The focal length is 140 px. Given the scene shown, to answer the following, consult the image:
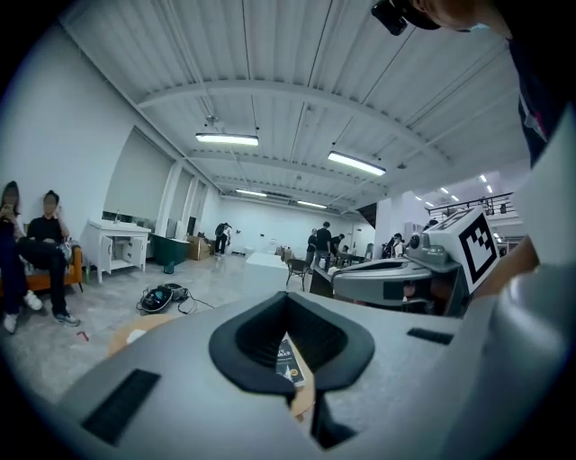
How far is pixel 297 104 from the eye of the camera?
4.873 ft

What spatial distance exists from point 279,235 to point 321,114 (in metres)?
4.075

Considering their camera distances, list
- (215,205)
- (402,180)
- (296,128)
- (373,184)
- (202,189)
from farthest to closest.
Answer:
(215,205) > (202,189) > (373,184) > (402,180) > (296,128)

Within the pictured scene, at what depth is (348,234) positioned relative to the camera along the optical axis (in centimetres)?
527.0

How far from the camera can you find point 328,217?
16.808ft

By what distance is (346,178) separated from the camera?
319.3cm

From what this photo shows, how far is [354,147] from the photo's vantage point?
213.9 cm

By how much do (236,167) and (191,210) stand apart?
2.143 metres

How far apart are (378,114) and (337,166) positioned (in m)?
1.644

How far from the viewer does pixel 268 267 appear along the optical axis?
87.30 inches

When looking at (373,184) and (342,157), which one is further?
(373,184)

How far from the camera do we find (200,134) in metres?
1.815

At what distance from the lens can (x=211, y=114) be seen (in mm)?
1674

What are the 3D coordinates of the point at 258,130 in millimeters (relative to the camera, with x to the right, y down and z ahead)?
(-495, -1739, 2112)

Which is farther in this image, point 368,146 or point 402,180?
point 402,180

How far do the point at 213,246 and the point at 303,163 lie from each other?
429.9cm

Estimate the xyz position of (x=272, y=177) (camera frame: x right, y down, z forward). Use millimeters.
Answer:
(-438, -1556, 4067)

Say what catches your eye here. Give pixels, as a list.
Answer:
- book (288, 361)
